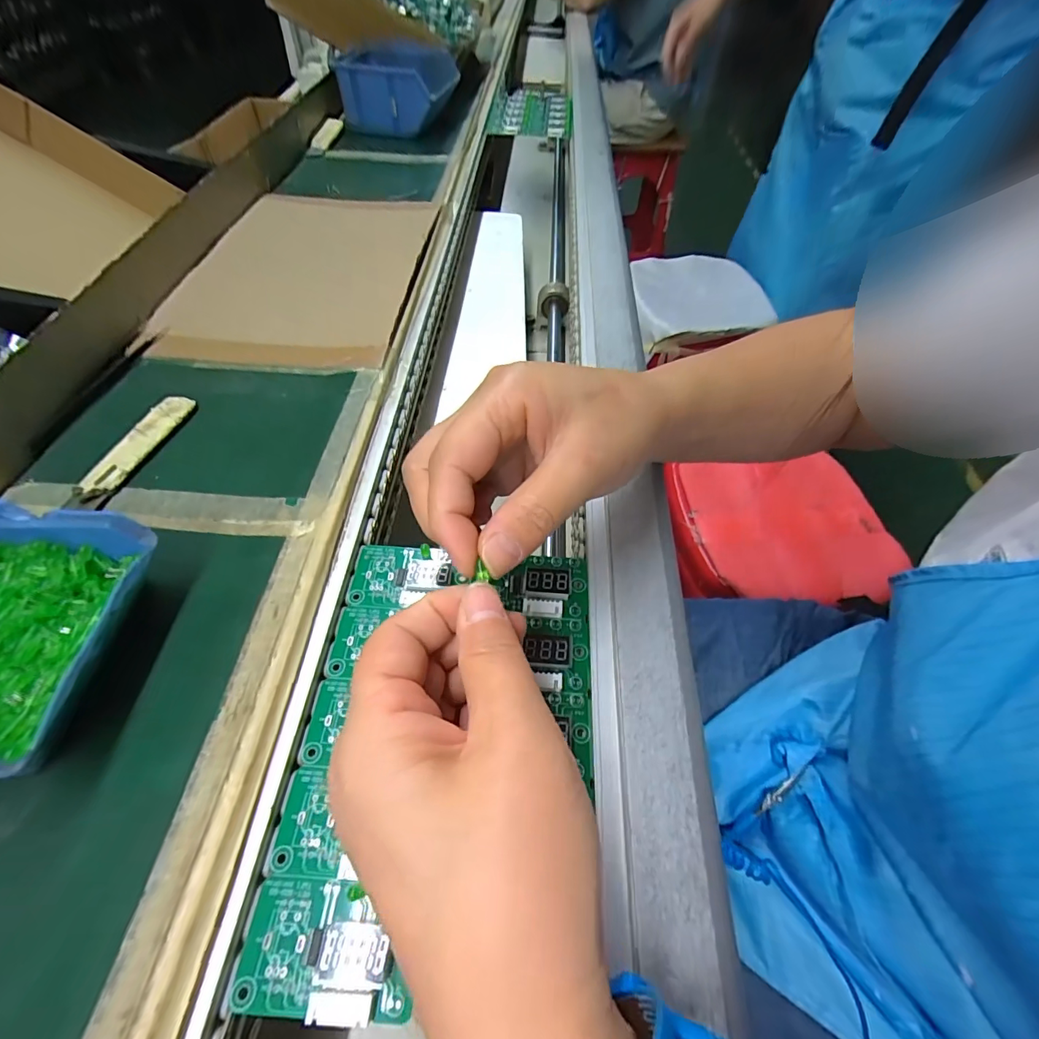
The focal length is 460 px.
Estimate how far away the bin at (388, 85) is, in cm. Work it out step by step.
Opposite edges: (334, 74), (460, 74)
Physical size across the view ≈ 17.8 cm
Size in the image = 460 - 334 = 126 px
Depth = focal length · physical size / size in the image = 460 · 17.8 / 126 = 65.0 cm
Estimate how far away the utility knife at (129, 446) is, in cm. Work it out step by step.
Opposite edges: (186, 397), (74, 509)
Physical size across the view ≈ 9.6 cm
Size in the image = √((186 - 74)² + (509 - 397)²) = 158 px
Depth = focal length · physical size / size in the image = 460 · 9.6 / 158 = 27.9 cm
